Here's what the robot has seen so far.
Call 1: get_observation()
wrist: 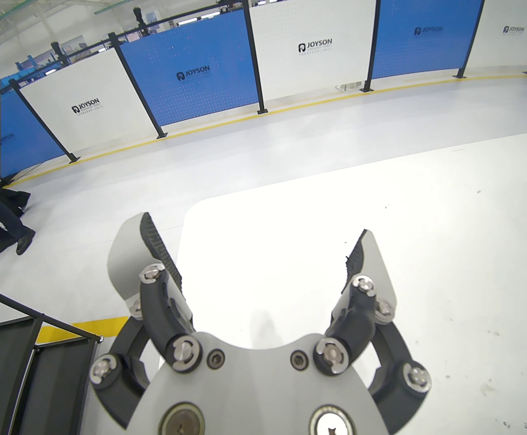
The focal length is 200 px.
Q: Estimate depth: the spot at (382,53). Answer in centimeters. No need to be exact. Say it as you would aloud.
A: Two hundred thirteen centimetres
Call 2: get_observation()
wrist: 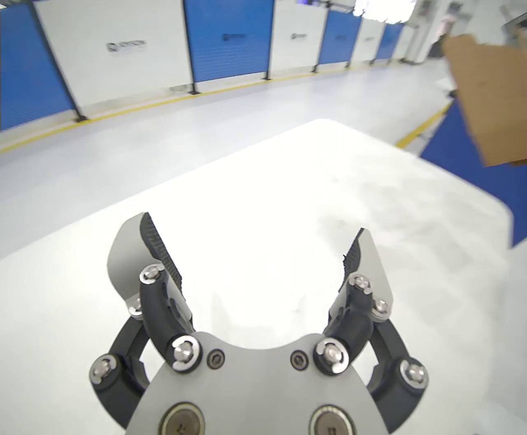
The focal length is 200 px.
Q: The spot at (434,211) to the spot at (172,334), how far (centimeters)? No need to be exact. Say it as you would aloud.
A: Fifty-five centimetres
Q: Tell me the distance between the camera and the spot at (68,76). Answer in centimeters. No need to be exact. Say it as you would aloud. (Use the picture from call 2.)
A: One hundred sixty-six centimetres
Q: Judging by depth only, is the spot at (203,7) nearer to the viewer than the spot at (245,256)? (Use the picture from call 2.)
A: Nope
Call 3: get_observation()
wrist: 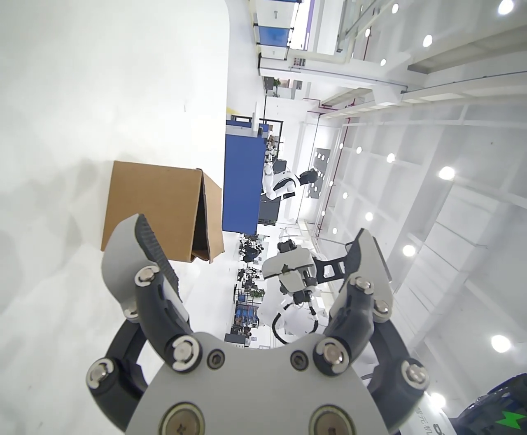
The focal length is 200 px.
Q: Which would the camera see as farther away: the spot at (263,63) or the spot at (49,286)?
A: The spot at (263,63)
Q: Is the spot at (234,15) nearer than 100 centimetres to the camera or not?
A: Nope
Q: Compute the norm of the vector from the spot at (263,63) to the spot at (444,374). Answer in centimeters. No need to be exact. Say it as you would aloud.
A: Eight hundred fifty-three centimetres
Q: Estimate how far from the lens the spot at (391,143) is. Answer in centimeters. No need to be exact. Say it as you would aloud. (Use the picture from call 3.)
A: Five hundred twenty-seven centimetres
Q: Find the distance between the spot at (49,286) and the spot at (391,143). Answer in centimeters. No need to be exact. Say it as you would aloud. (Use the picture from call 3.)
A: Six hundred eighty centimetres
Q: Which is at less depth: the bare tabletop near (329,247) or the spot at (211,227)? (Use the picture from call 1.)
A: The bare tabletop near (329,247)
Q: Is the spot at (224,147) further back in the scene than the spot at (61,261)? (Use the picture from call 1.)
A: Yep
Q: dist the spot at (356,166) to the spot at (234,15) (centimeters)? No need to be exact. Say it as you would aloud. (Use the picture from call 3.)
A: Five hundred thirty-four centimetres
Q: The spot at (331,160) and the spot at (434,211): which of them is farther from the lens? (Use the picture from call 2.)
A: The spot at (331,160)
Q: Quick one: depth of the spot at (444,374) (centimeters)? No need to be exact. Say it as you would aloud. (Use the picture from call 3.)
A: Three hundred forty-five centimetres
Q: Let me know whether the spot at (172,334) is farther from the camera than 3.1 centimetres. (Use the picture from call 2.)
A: Yep
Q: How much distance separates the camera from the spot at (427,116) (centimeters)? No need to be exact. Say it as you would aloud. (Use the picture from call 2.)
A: Two hundred seventy-six centimetres
